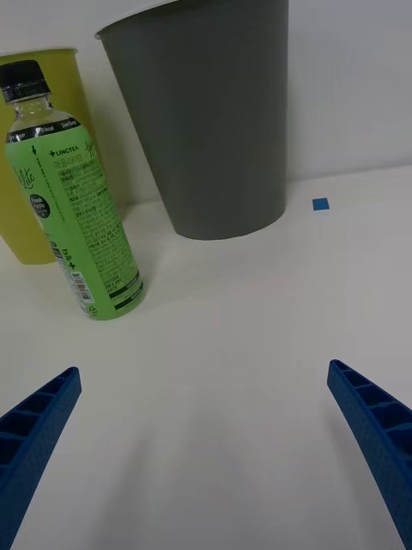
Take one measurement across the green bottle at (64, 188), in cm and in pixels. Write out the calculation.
True size ≈ 6.1 cm
Opposite edges: (31, 204), (103, 170)
Size in pixels = sqrt((103 - 31)^2 + (204 - 170)^2) = 80 px
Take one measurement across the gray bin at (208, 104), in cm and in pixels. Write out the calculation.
True size ≈ 16.9 cm
Opposite edges: (132, 119), (286, 119)
Size in pixels = 286 - 132 = 154 px
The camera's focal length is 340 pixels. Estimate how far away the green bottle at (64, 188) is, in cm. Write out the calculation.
Distance from the camera = focal length * true size / size in pixels = 340 * 6.1 / 80 = 25.9 cm
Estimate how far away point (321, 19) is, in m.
0.405
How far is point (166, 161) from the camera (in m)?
0.370
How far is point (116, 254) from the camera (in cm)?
29.0
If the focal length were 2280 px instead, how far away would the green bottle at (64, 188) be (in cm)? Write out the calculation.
Distance from the camera = focal length * true size / size in pixels = 2280 * 6.1 / 80 = 173.8 cm
